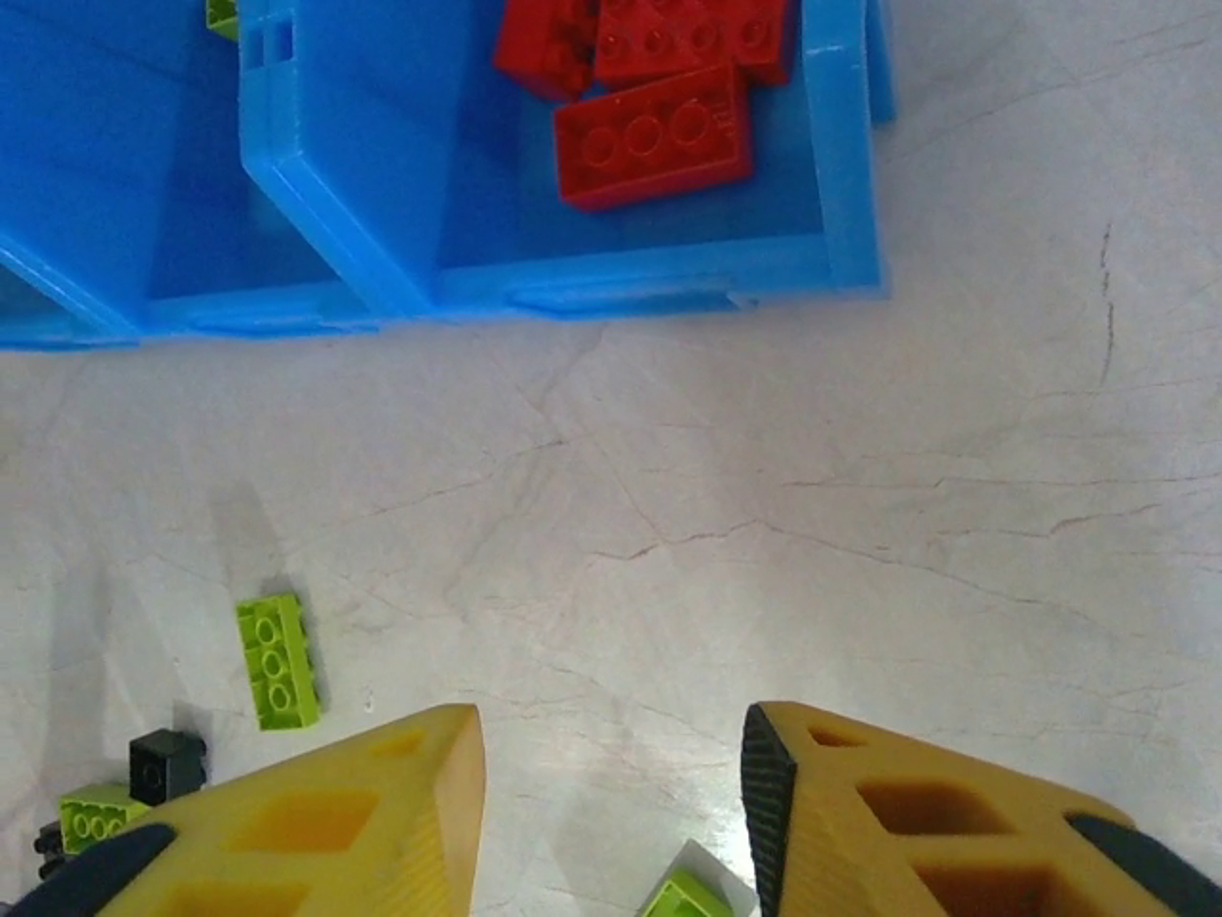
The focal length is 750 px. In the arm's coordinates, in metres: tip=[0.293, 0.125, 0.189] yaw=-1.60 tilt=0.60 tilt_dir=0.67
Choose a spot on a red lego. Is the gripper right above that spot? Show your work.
Red lego: at (663, 138)
Spot straight below the gripper: (823, 555)
Error right in the picture ≈ -0.045 m
Error up in the picture ≈ 0.138 m
Picture right, in the arm's axes = (cos(yaw), sin(yaw)) = (cos(-1.60), sin(-1.60)) = (-0.029, -1.000)
Picture up, in the arm's axes = (-sin(yaw), cos(yaw)) = (1.000, -0.029)
Move = error right × picture right + error up × picture up = -0.045 × (-0.029, -1.000) + 0.138 × (1.000, -0.029) = (0.139, 0.041) m
Goal = tip + move = (0.293, 0.125) + (0.139, 0.041) = (0.432, 0.166) m
Distance to move = √(0.139² + 0.041²) = 0.145 m
Lined up (within 0.02 m)? 0.145 ≥ 0.02, so no
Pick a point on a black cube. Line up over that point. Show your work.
Black cube: at (167, 759)
Spot straight below the gripper: (823, 555)
Error right in the picture ≈ -0.322 m
Error up in the picture ≈ -0.116 m
Picture right, in the arm's axes = (cos(yaw), sin(yaw)) = (cos(-1.60), sin(-1.60)) = (-0.029, -1.000)
Picture up, in the arm's axes = (-sin(yaw), cos(yaw)) = (1.000, -0.029)
Move = error right × picture right + error up × picture up = -0.322 × (-0.029, -1.000) + (-0.116) × (1.000, -0.029) = (-0.107, 0.325) m
Goal = tip + move = (0.293, 0.125) + (-0.107, 0.325) = (0.186, 0.450) m
Distance to move = √((-0.107)² + 0.325²) = 0.342 m
Lined up to begin with (within 0.02 m)? 0.342 ≥ 0.02, so no
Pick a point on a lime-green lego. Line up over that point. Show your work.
Lime-green lego: at (277, 667)
Spot straight below the gripper: (823, 555)
Error right in the picture ≈ -0.258 m
Error up in the picture ≈ -0.067 m
Picture right, in the arm's axes = (cos(yaw), sin(yaw)) = (cos(-1.60), sin(-1.60)) = (-0.029, -1.000)
Picture up, in the arm's axes = (-sin(yaw), cos(yaw)) = (1.000, -0.029)
Move = error right × picture right + error up × picture up = -0.258 × (-0.029, -1.000) + (-0.067) × (1.000, -0.029) = (-0.060, 0.260) m
Goal = tip + move = (0.293, 0.125) + (-0.060, 0.260) = (0.233, 0.385) m
Distance to move = √((-0.060)² + 0.260²) = 0.267 m
Lined up to begin with (within 0.02 m)? 0.267 ≥ 0.02, so no
